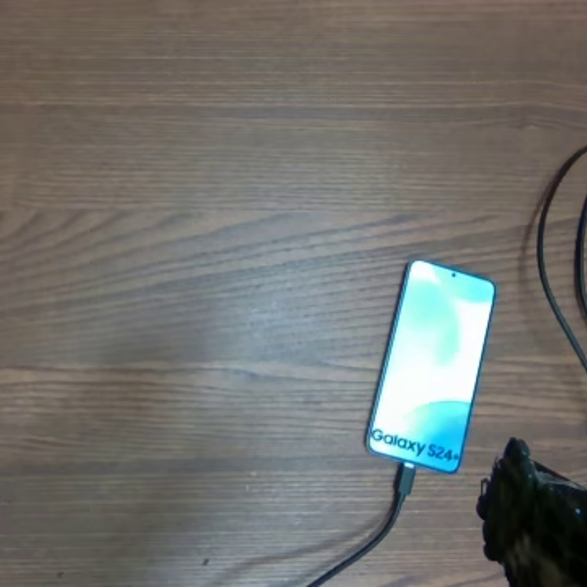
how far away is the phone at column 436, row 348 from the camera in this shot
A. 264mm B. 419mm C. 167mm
B.
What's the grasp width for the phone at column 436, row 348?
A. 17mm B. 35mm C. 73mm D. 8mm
C.
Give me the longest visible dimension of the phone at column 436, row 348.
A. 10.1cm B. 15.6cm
B.
